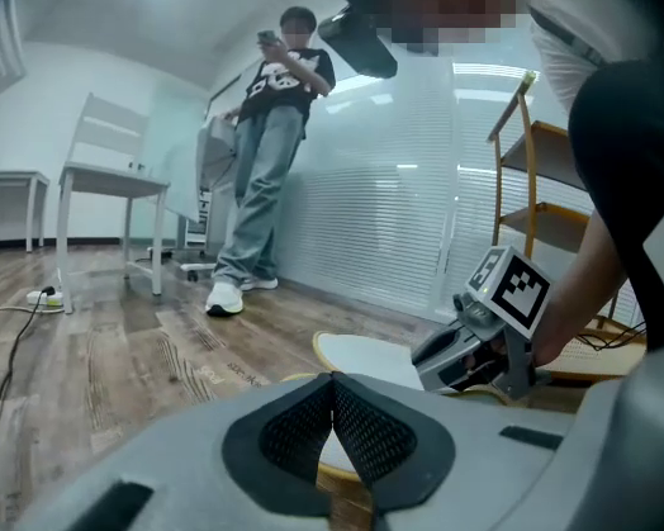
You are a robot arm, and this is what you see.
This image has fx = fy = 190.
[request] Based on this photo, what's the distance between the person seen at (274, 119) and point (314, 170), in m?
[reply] 0.503
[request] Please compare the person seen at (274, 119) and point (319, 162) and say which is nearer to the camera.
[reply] person seen at (274, 119)
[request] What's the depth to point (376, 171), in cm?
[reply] 96.0
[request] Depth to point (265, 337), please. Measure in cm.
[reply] 44.6
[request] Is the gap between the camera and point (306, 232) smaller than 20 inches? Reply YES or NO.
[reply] NO.
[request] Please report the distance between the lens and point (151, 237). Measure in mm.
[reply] 1883
